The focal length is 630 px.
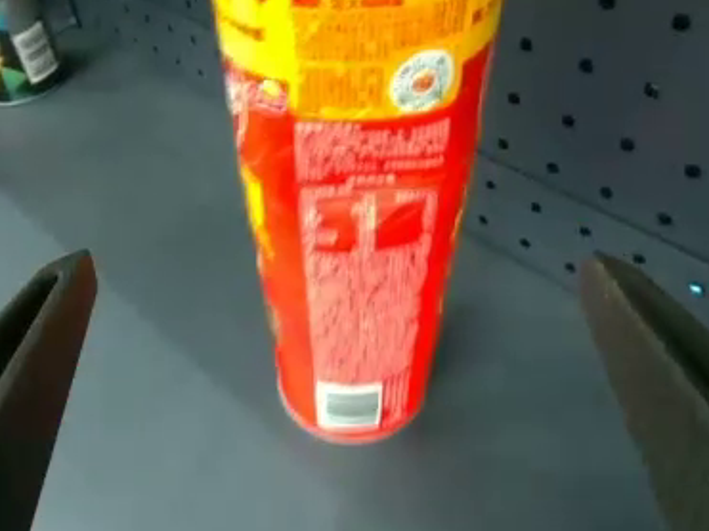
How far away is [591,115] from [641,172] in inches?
1.22

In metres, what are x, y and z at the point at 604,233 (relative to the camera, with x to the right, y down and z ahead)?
(0.112, -0.014, 0.298)

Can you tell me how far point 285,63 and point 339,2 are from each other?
0.69 inches

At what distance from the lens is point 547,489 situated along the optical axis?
0.26m

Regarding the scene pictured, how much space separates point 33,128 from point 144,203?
0.12 meters

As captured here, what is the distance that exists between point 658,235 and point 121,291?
25.3cm

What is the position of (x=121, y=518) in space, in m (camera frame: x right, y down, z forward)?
(-0.092, 0.100, 0.234)

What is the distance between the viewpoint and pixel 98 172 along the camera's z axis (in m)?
0.38

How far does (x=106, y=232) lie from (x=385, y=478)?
20.5 centimetres

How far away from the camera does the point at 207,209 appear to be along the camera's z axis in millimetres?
358

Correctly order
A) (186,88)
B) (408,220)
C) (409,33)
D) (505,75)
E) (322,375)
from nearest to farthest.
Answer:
(409,33) → (408,220) → (322,375) → (505,75) → (186,88)

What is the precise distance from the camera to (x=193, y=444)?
10.16 inches

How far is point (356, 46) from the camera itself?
127 mm

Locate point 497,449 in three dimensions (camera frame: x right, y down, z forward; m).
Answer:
(0.059, 0.078, 0.266)

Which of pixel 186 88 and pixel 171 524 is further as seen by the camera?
pixel 186 88

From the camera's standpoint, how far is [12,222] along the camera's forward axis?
13.58 inches

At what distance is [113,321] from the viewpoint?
0.30 meters

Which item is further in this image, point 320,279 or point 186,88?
point 186,88

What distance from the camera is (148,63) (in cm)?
46.2

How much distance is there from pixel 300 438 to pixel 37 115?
307 mm

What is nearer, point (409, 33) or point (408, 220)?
point (409, 33)

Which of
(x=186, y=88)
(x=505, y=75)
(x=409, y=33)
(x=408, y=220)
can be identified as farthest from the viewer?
(x=186, y=88)

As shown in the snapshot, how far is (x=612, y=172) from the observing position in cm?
28.1
